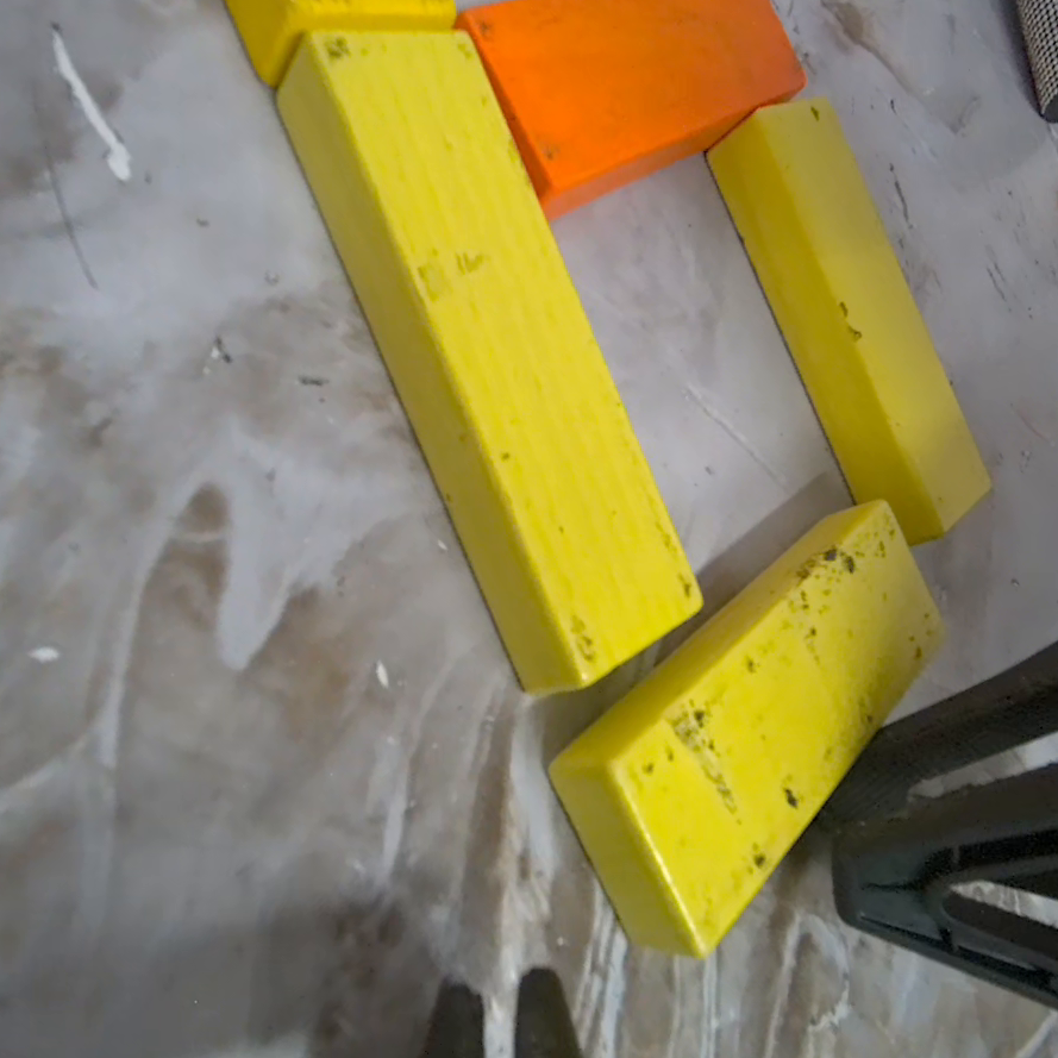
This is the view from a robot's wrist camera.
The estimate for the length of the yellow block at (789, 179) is 9cm.
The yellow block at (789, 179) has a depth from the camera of 16cm.
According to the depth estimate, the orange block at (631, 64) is 14cm from the camera.
